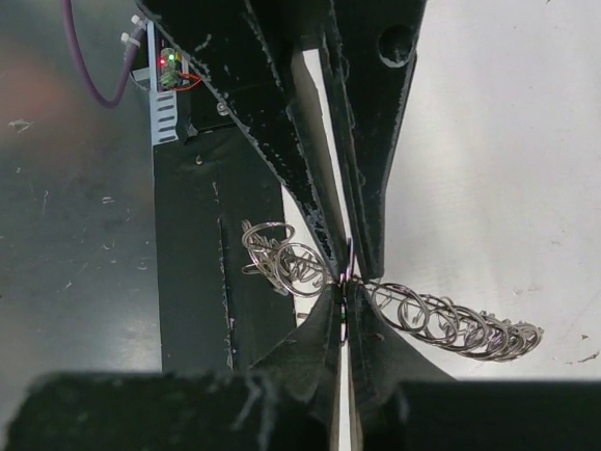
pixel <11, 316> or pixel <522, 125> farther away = Pixel <11, 316>
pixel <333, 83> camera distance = 105 mm
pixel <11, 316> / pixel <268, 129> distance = 460 mm
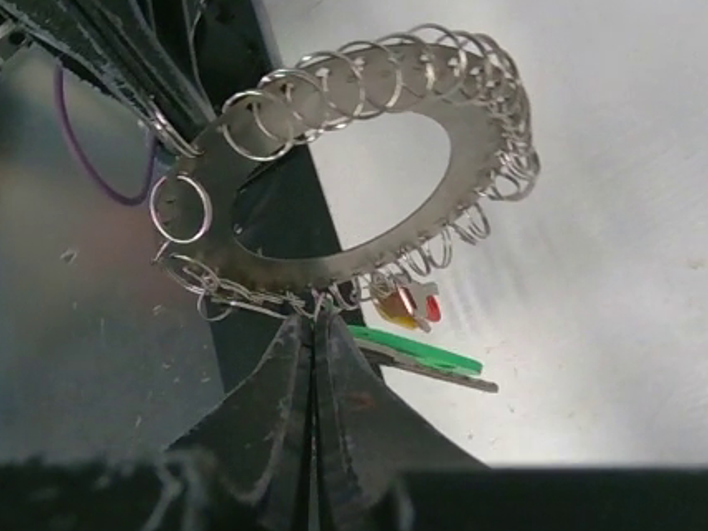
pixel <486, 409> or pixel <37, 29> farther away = Pixel <486, 409>
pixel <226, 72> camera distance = 543 mm
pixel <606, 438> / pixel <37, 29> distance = 321 mm
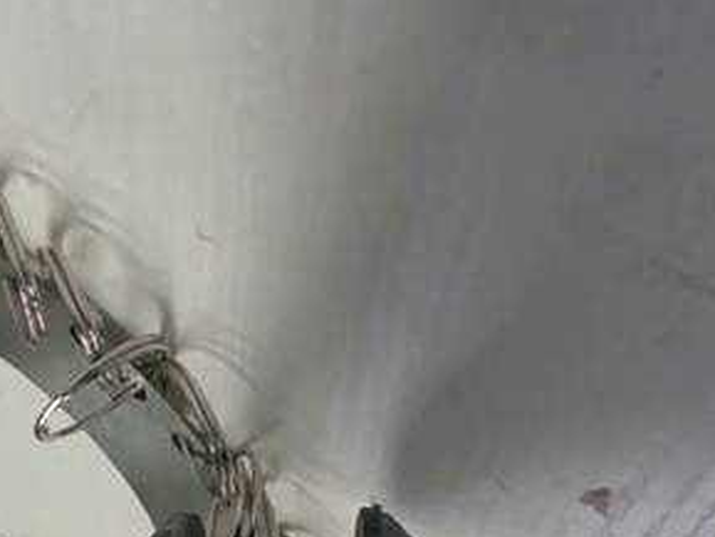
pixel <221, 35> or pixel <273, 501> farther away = Pixel <273, 501>
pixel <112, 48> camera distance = 125 mm
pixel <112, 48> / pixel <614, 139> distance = 59 mm
